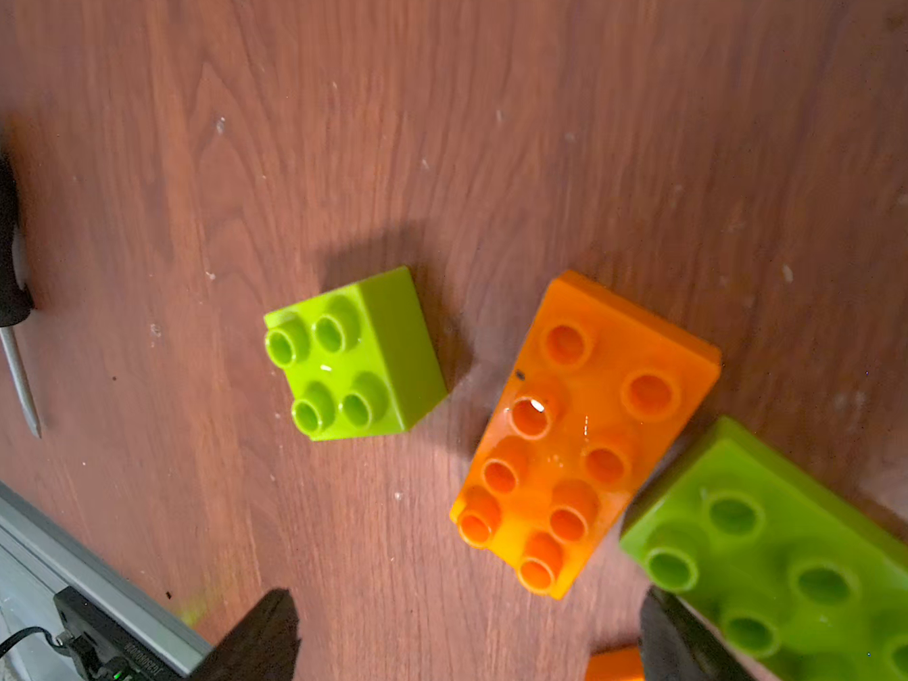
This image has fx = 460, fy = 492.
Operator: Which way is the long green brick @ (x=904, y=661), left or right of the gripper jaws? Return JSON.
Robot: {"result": "right"}
